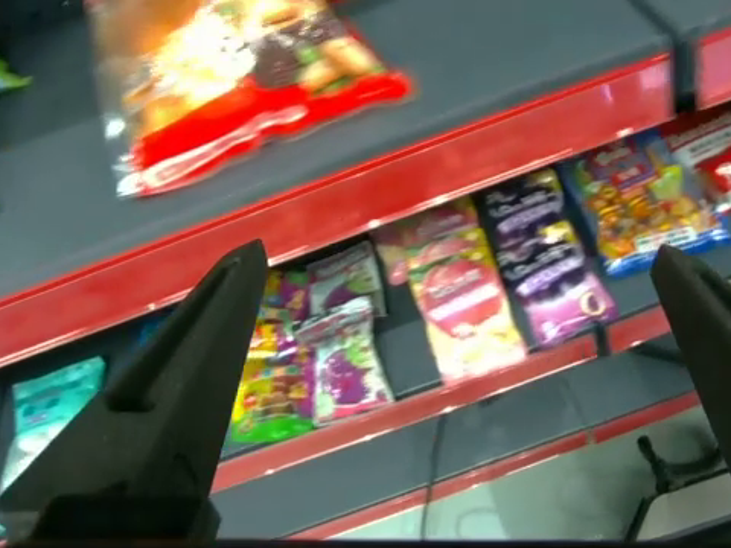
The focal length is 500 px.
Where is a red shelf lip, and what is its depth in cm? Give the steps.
Pixel: (529, 136)
Opposite edges: (292, 190), (314, 249)
Apparent span = sqrt((314 - 292)^2 + (249 - 190)^2) = 63 px
Actual span: about 3.7 cm
Distance from the camera = focal length * actual span / apparent span = 500 * 3.7 / 63 = 29.4 cm
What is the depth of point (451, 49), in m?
0.315
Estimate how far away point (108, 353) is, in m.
0.764
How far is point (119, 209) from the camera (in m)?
0.304
